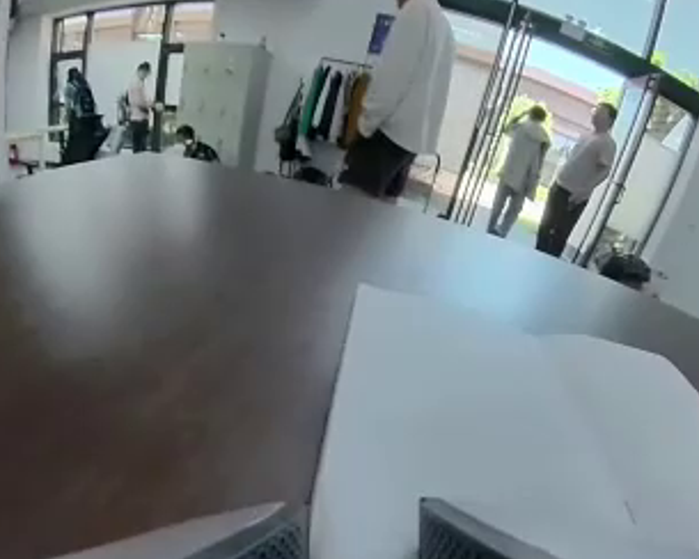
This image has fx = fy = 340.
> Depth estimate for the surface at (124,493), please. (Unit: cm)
The surface at (124,493) sits about 11.4 cm away.
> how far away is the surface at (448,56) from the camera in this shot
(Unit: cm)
It's 139.2 cm away.
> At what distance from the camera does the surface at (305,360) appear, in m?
The surface at (305,360) sits about 0.209 m away.
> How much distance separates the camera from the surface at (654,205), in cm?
About 345.0 cm from the camera.
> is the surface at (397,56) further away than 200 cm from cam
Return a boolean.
false
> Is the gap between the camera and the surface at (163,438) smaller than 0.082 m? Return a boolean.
false
